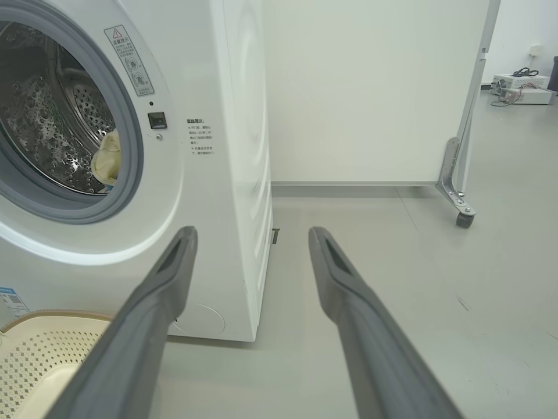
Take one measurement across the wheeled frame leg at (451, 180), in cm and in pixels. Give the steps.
Real size ~ 25.2 cm
Endpoints: (445, 150), (461, 226)
Apparent size = sqrt((461 - 445)**2 + (226 - 150)**2) = 78 px
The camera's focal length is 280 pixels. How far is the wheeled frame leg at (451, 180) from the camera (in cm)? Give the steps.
Distance = focal length * real size / apparent size = 280 * 25.2 / 78 = 90.5 cm
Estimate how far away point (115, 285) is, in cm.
52.4
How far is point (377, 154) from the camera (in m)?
0.939
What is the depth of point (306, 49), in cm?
81.8
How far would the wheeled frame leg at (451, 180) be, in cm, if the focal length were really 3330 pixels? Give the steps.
Distance = focal length * real size / apparent size = 3330 * 25.2 / 78 = 1075.8 cm
